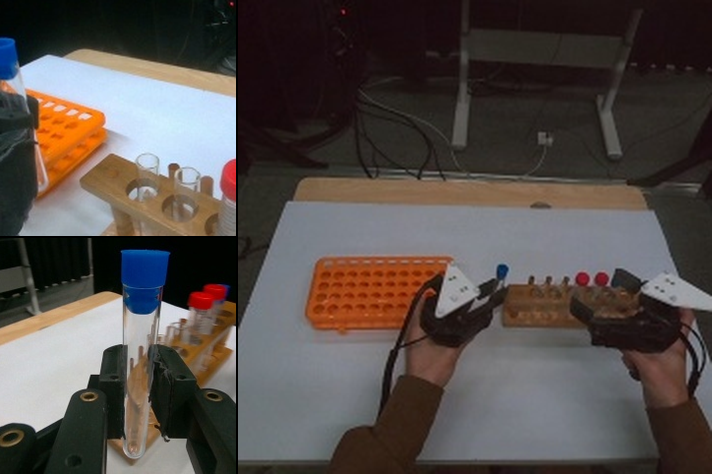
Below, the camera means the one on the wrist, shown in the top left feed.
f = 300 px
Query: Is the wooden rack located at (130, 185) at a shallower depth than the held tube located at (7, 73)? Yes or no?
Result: no
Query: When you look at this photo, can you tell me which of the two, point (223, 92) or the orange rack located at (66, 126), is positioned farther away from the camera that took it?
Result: point (223, 92)
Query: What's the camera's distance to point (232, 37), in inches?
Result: about 78.8 in
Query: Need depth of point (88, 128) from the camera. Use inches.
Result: about 13.5 in
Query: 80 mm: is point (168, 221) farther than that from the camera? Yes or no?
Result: yes
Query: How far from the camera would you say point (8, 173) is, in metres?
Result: about 0.075 m
